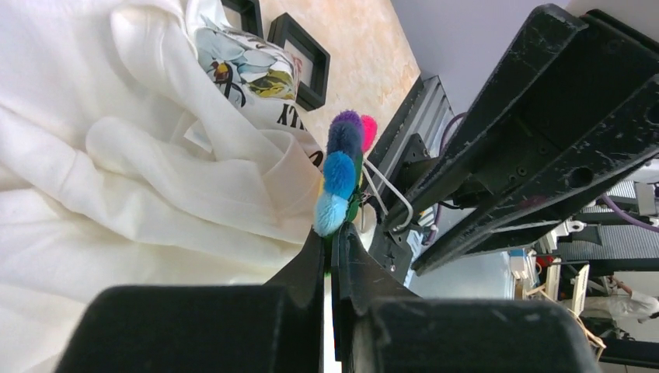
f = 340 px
From the viewpoint of this photo, the surface at (322, 109) is 37.5 centimeters away.
The distance between the lens and the surface at (347, 73) is 42.9 centimeters.
The depth of the surface at (282, 214) is 20.2 centimeters.
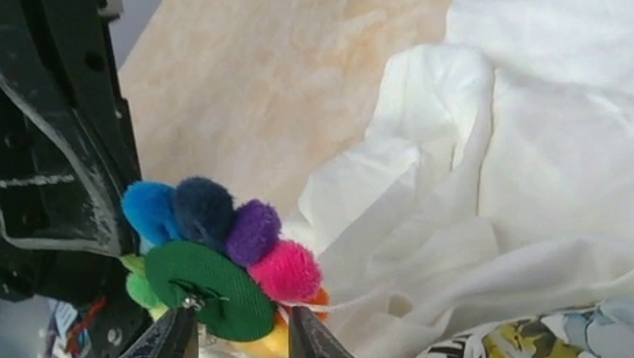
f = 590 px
From the viewpoint of this photo, the surface at (361, 134) is 40.1 centimeters away.
The distance between the lens and the surface at (89, 78) is 20.8 centimeters.
The depth of the surface at (414, 105) is 36.0 centimeters.
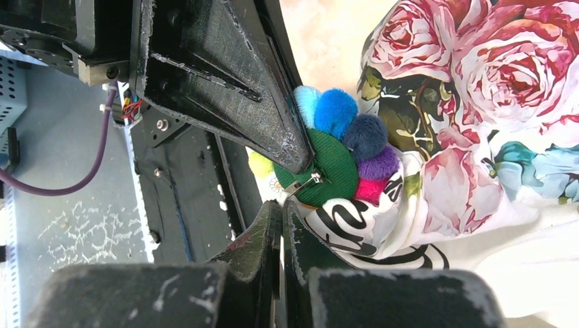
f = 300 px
From the viewpoint of this photo, the surface at (109, 98) is 39.9 centimeters away.
The distance between the lens and the surface at (353, 115) is 11.8 centimeters.
The depth of the surface at (386, 50) is 14.8 centimeters.
